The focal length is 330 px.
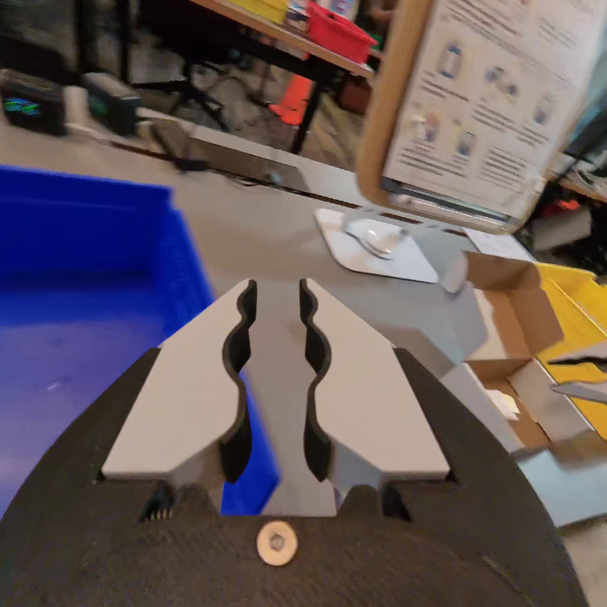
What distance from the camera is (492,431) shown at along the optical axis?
1.239 ft

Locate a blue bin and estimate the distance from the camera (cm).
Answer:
[15,307], 27.8 cm

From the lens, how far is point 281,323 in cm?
40.4

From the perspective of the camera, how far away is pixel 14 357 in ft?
0.822

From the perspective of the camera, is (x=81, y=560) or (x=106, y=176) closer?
(x=81, y=560)

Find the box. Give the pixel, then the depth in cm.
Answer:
[508,315], 50.0 cm

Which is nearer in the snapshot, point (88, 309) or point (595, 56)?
point (88, 309)

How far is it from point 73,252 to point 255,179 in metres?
0.380

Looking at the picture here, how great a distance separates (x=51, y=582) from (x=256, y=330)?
1.103 ft

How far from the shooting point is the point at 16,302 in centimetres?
28.1

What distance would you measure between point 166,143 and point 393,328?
464 mm

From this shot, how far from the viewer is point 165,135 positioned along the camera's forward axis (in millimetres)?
551

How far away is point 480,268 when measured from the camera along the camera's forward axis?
18.16 inches

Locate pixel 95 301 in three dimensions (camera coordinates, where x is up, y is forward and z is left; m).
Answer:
(0.002, 0.315, 0.207)

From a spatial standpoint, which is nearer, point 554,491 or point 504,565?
point 504,565

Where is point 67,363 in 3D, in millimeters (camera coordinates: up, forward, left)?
(-50, 265, 200)

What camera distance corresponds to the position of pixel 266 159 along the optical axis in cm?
69.5

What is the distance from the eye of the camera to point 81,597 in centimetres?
4.1

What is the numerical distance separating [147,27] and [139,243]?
221.3cm
